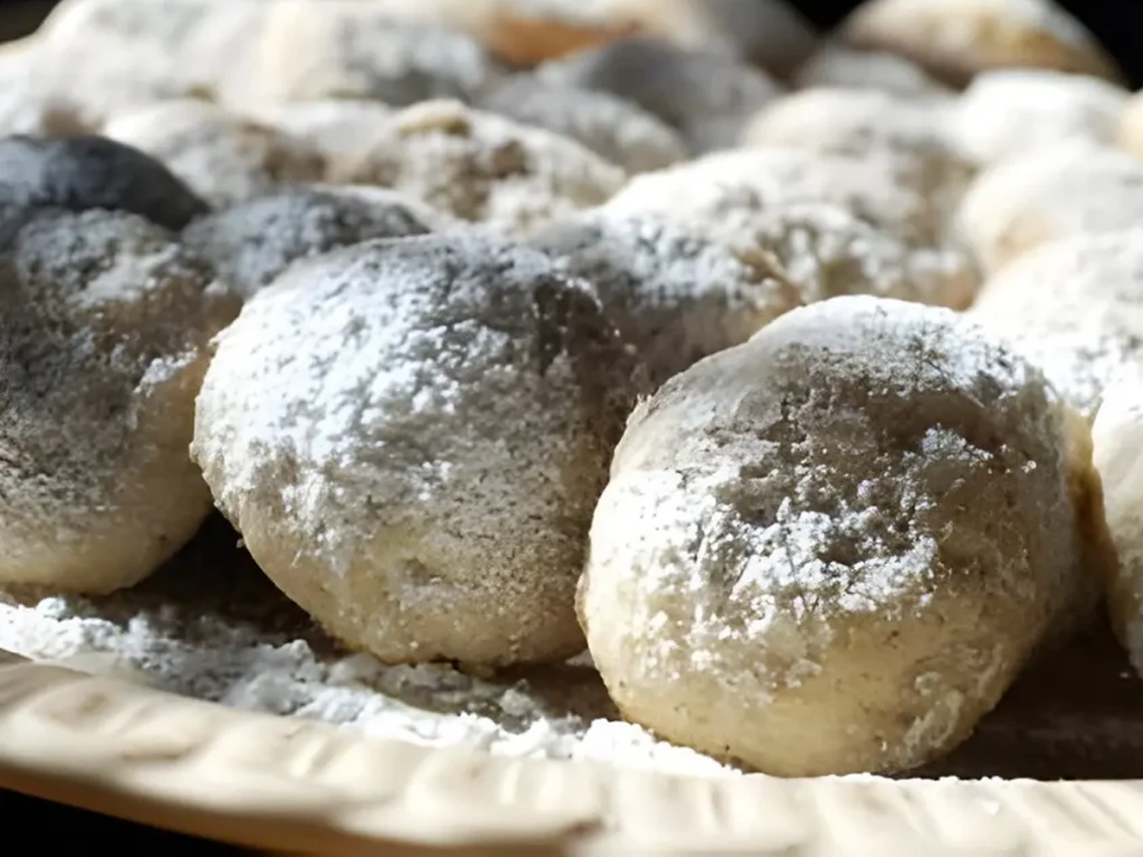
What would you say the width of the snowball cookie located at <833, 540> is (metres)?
0.034 m.
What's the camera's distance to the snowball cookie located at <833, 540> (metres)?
0.131 m.
